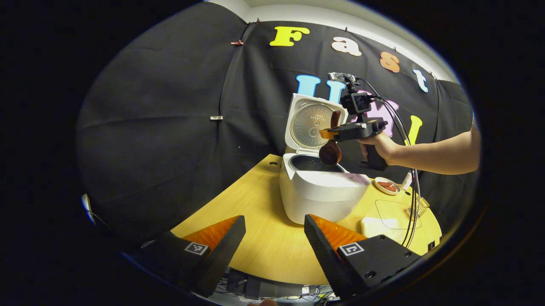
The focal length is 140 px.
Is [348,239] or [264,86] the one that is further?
[264,86]

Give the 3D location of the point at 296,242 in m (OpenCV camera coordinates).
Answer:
(0.058, 0.256, 0.287)

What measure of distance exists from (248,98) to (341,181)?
83.7 centimetres

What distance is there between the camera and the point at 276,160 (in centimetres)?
84.5

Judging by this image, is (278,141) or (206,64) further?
(278,141)

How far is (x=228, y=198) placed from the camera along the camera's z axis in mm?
424

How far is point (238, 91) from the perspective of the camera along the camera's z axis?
830 millimetres

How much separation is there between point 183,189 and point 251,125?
2.207 feet

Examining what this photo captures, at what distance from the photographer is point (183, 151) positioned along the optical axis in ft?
2.123

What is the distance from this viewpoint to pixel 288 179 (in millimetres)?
374

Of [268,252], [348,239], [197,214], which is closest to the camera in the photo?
[348,239]

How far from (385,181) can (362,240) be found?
934mm

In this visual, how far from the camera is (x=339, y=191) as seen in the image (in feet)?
0.934

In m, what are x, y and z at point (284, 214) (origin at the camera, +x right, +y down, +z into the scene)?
(0.034, 0.210, 0.394)

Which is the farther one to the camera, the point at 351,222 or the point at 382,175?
the point at 382,175

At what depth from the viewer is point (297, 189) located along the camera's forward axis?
12.18 inches

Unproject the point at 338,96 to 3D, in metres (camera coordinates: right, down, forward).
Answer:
(0.416, -0.441, 0.729)

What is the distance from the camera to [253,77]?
0.786m

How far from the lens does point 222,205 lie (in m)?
0.384

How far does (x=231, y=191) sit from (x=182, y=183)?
46.3 centimetres

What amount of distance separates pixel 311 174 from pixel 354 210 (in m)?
0.330

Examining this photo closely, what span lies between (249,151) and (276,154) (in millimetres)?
197

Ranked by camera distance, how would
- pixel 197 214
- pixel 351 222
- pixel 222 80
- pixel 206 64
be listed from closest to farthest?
pixel 197 214 < pixel 351 222 < pixel 206 64 < pixel 222 80
